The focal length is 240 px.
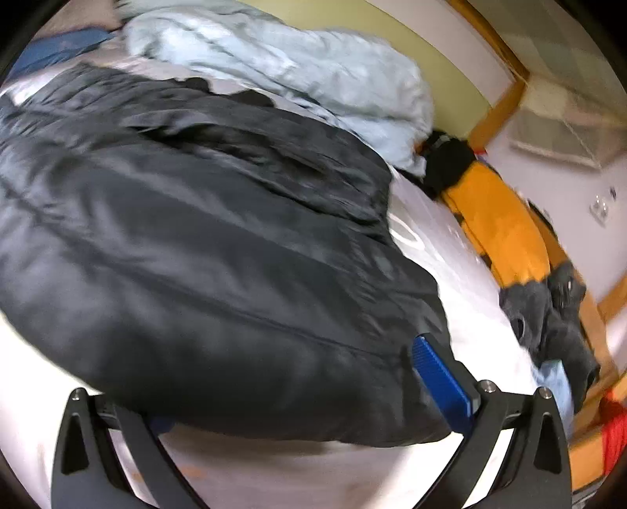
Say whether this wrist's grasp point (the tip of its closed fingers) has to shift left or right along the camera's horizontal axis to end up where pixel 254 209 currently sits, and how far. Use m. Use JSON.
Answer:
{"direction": "left", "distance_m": 0.029}

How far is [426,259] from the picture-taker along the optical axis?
0.991 ft

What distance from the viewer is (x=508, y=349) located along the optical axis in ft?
0.887

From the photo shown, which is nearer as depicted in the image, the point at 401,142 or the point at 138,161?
the point at 138,161

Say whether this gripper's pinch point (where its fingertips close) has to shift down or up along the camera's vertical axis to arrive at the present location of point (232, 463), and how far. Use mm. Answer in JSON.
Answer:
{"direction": "down", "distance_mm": 56}

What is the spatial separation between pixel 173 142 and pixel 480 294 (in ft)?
1.562

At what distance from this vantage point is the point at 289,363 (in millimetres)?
72

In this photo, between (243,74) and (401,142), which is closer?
(243,74)

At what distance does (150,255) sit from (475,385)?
119 mm

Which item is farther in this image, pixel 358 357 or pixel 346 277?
pixel 346 277

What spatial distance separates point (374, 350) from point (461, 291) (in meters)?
0.279

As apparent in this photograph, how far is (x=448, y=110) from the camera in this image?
82.8 cm

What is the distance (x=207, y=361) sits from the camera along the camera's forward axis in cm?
5.8

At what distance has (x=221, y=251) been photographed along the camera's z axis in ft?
0.266

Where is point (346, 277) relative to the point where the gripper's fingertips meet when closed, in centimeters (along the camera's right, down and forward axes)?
(1.6, -3.0, -0.9)

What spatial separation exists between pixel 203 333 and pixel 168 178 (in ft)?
0.247

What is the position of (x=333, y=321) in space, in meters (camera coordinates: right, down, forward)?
(0.009, 0.023, 0.093)

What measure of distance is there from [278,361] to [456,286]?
31.8 centimetres

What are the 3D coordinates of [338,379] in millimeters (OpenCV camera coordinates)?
(10, 43, 81)

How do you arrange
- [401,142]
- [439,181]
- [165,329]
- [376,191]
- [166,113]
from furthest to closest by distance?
[439,181] → [401,142] → [376,191] → [166,113] → [165,329]

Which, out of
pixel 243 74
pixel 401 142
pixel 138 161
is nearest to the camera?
pixel 138 161

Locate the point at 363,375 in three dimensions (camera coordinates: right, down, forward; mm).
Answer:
(21, 45, 89)

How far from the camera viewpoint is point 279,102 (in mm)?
495

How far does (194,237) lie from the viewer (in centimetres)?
7.8

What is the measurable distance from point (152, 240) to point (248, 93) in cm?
33.5

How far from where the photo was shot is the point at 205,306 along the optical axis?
67 millimetres

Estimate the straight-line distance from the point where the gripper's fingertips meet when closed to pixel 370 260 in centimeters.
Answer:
5.4
